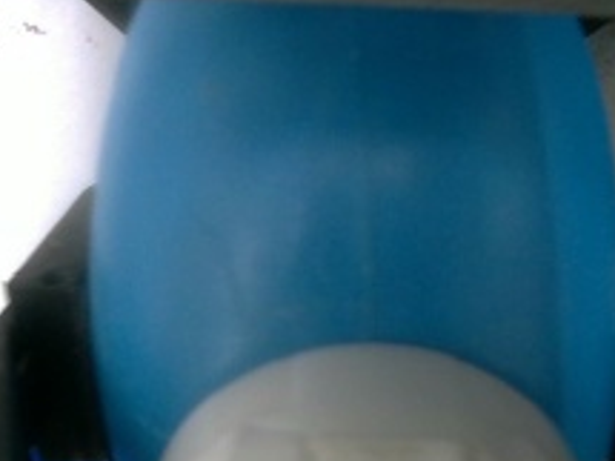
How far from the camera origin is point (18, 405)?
0.07 meters

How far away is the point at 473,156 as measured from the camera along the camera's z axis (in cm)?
6.6

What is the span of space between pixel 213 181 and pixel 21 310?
0.03m

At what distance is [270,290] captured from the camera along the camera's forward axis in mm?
65

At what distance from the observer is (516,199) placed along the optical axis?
0.07 meters

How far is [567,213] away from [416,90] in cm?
2.2

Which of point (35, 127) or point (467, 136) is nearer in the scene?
point (467, 136)

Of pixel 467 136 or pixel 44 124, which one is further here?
pixel 44 124

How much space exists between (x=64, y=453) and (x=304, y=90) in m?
0.06

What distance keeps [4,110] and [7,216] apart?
0.158 feet

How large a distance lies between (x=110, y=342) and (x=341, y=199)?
33 millimetres

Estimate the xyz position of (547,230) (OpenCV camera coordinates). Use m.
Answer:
(0.026, 0.000, 0.069)

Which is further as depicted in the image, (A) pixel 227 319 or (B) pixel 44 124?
(B) pixel 44 124

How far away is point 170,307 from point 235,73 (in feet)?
0.09

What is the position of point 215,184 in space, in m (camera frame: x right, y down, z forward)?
(-0.010, -0.005, 0.066)

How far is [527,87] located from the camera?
69mm

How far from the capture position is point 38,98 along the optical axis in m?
0.24

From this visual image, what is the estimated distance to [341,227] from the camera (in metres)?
0.06

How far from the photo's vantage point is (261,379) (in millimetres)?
62

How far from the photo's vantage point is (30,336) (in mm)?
79

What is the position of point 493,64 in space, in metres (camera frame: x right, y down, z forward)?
(0.020, -0.018, 0.068)
